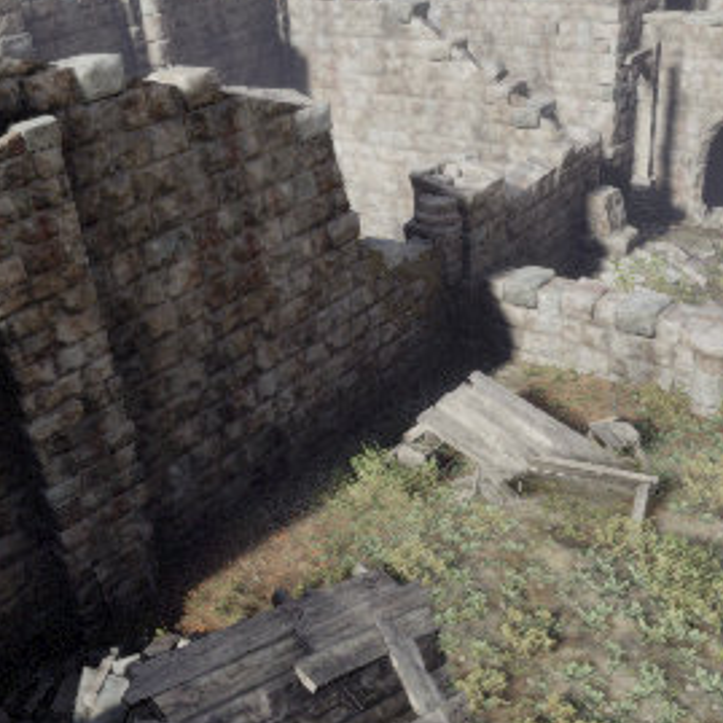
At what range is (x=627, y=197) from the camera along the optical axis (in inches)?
1010

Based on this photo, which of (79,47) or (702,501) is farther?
(79,47)

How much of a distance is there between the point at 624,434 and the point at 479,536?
9.62 feet

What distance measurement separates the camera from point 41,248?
944 centimetres

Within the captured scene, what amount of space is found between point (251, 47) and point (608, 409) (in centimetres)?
1459

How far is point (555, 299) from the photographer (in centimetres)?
1616

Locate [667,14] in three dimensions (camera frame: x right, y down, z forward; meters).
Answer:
(7.97, -9.14, 22.65)

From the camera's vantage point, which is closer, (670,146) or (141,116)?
(141,116)

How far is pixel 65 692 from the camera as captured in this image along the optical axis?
10.2 m

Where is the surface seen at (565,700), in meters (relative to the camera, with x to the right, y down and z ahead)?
(2.24, 3.73, 9.88)

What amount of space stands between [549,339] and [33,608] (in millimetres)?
10245

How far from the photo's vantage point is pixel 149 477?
12.2 metres

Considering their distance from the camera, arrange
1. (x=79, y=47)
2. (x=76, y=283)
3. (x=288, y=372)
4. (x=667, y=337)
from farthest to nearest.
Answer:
1. (x=79, y=47)
2. (x=667, y=337)
3. (x=288, y=372)
4. (x=76, y=283)

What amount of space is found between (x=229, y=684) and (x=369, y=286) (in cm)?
773

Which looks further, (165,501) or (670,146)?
(670,146)

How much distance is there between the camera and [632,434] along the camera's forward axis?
13552 millimetres

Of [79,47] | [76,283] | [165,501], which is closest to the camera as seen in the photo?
[76,283]

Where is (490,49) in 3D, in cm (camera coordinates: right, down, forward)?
(387, -953, 2600)

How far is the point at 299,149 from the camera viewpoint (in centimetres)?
1280

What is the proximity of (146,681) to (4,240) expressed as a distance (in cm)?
485

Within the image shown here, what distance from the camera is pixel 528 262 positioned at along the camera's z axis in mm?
19171

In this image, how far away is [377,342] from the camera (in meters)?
15.6

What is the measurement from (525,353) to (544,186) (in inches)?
160
